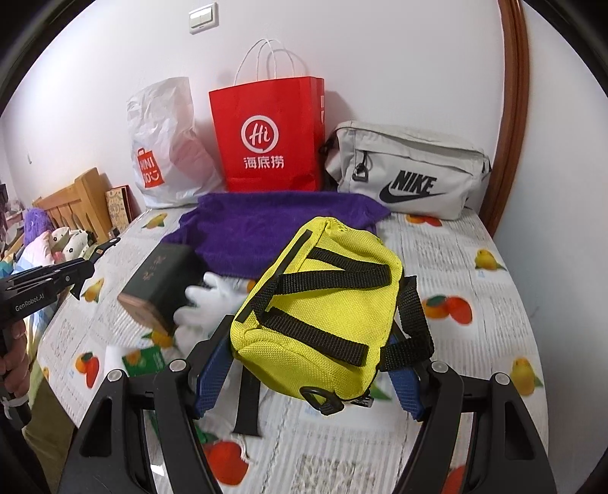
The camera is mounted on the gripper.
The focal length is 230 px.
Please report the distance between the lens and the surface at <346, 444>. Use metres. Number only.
0.172

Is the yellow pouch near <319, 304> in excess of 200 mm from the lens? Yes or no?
No.

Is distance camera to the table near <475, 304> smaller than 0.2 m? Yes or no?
No.

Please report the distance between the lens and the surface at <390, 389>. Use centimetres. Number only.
21.4

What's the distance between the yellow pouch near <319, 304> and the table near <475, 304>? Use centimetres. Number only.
30.7

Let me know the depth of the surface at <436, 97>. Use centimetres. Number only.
40.4

